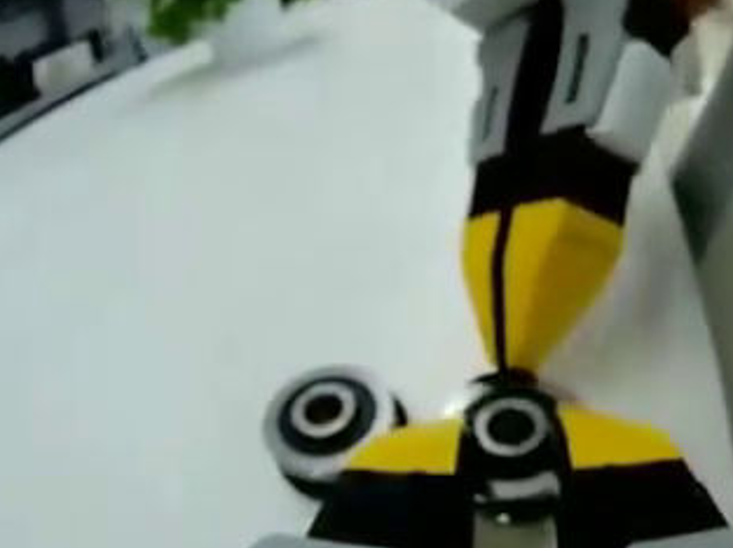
Tell me whether the surface at 258,382 is closer to the camera than the surface at 687,380. Reply YES or NO.
NO

Need depth of the surface at 90,38 from the camera. In cm, please. Digits only.
235.3

Can you tell how far the surface at 272,52 is from the camera in cm? Digits only.
80.7

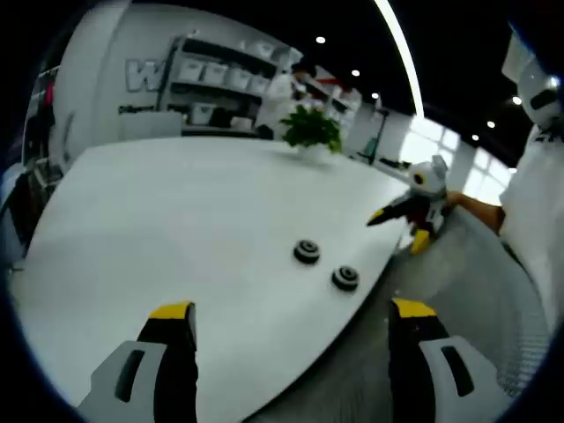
Tell me whether the surface at 299,368 is closer to the camera than the surface at 144,192. Reply YES or NO.
YES

Need depth of the surface at 141,254 from the camera. In cm, please. Digits only.
18.4

Can you tell how far the surface at 137,289 is from the camera in cm? Digits only.
14.7

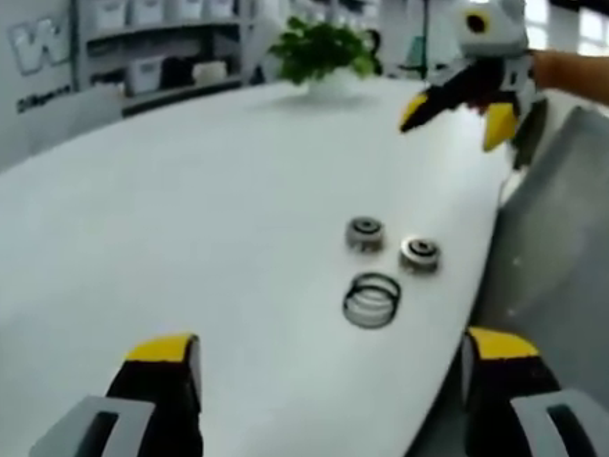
Tell me whether the surface at 436,142 is closer to the camera than the surface at 398,313. Reply YES or NO.
NO

Need depth of the surface at 167,118 from the camera. In cm, please. Digits only.
85.9

Can you tell how far the surface at 181,106 is from the camera in cm? Digits only.
102.3

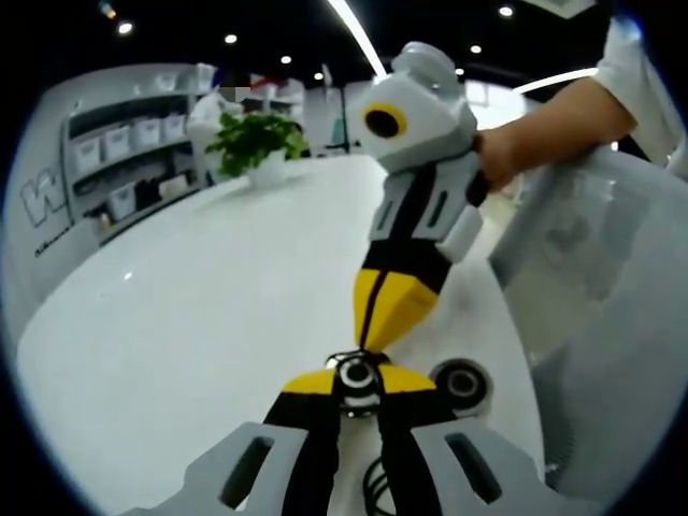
Tell me whether the surface at 252,387 is closer to the camera than the surface at 205,211. Reply YES or NO.
YES

Need depth of the metal wheel at 357,376 from the camera. In cm, please. Digits only.
12.0

Can you tell how far the surface at 347,403 is from the camera in cm? Digits only.
10.8

